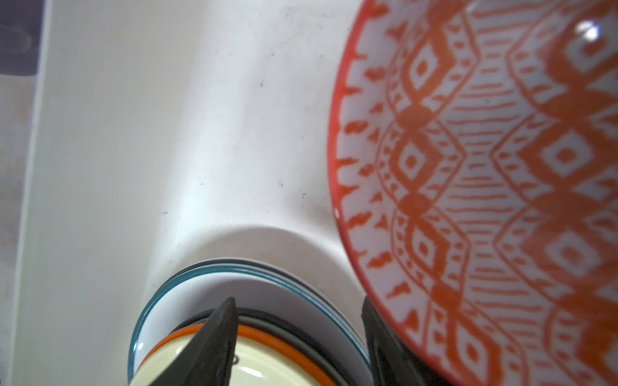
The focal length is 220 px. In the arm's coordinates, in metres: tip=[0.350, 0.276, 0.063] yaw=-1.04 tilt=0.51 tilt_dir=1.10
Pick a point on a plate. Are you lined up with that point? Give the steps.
Plate: pixel (198, 290)
Where the gripper would land: (320, 264)
Gap right in the image ≈ -0.077 m
Gap up in the image ≈ -0.017 m
Image right, in the arm's axes = (cos(yaw), sin(yaw)) = (cos(-1.04), sin(-1.04)) = (0.506, -0.862)
Image up, in the arm's axes = (-sin(yaw), cos(yaw)) = (0.862, 0.506)
Move = gap right · image right + gap up · image up = -0.077 · (0.506, -0.862) + (-0.017) · (0.862, 0.506) = (-0.054, 0.058) m
Target = tip + move = (0.350, 0.276) + (-0.054, 0.058) = (0.296, 0.334) m
Distance to move = √((-0.054)² + 0.058²) = 0.079 m
Lined up (within 0.02 m)? 0.079 ≥ 0.02, so no
